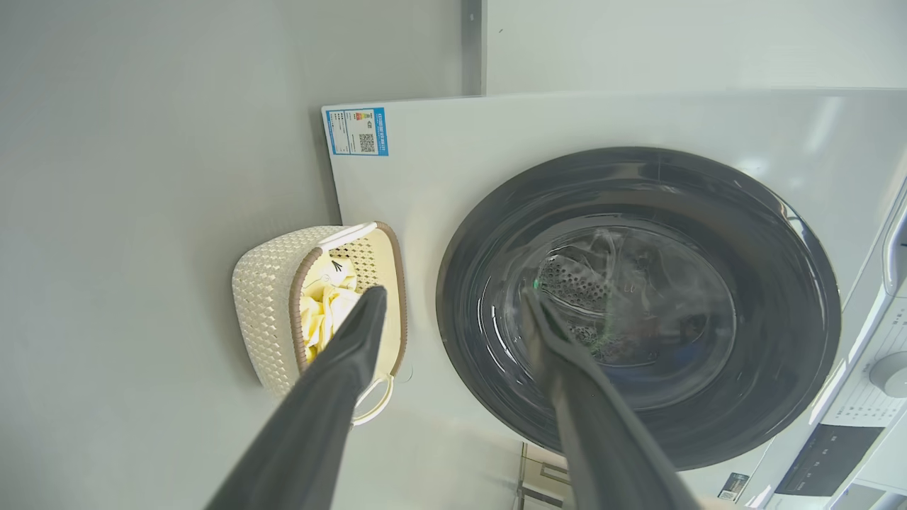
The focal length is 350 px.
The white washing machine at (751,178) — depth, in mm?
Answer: ~334 millimetres
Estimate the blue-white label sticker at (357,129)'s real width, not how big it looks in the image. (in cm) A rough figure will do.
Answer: ~7 centimetres
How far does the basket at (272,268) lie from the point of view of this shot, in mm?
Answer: ~413 millimetres
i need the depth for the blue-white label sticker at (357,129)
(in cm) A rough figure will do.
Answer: ~52 centimetres
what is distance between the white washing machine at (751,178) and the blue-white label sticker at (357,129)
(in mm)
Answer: ~485 millimetres
